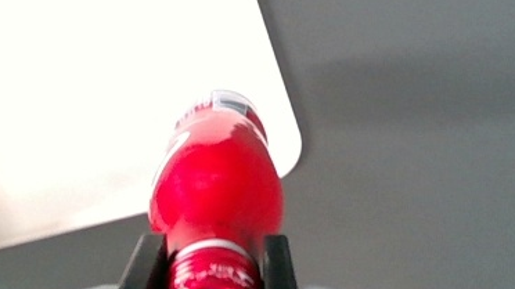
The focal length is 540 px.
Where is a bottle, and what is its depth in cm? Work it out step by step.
Position in the image: (215, 205)
Edges: (164, 232), (274, 232)
Apparent size = 274 - 164 = 110 px
True size: about 3.5 cm
Distance = focal length * true size / apparent size = 540 * 3.5 / 110 = 17.2 cm
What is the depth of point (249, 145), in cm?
18.3
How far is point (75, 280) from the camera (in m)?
0.477
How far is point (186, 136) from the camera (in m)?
0.189
